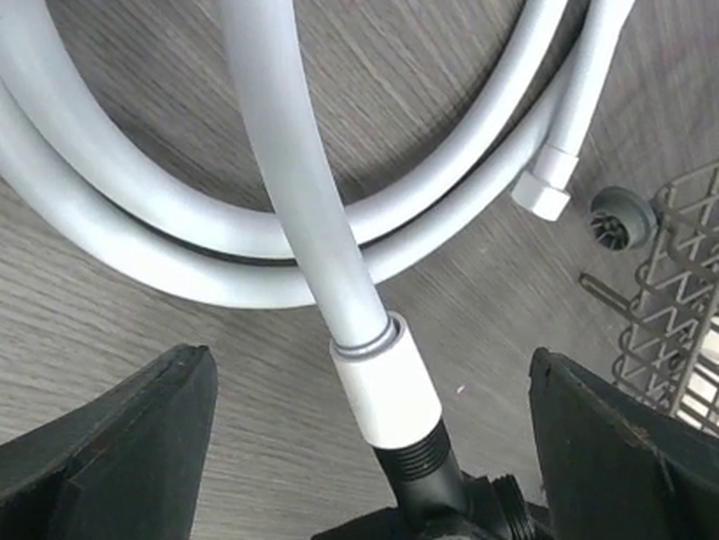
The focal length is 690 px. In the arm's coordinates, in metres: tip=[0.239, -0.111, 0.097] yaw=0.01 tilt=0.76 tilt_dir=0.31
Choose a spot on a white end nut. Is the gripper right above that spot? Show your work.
White end nut: at (386, 390)
Spot straight below the gripper: (335, 334)
Offset right in the image ~ 0.007 m
Offset up in the image ~ -0.015 m
Image right, in the arm's axes = (cos(yaw), sin(yaw)) = (cos(0.01), sin(0.01)) = (1.000, 0.010)
Image up, in the arm's axes = (-sin(yaw), cos(yaw)) = (-0.010, 1.000)
Move = offset right * image right + offset up * image up = 0.007 * (1.000, 0.010) + (-0.015) * (-0.010, 1.000) = (0.007, -0.015) m
Target = tip + move = (0.239, -0.111) + (0.007, -0.015) = (0.246, -0.126) m
Distance to move = sqrt(0.007**2 + (-0.015)**2) = 0.017 m
Lined up (within 0.02 m)? 0.017 < 0.02, so yes
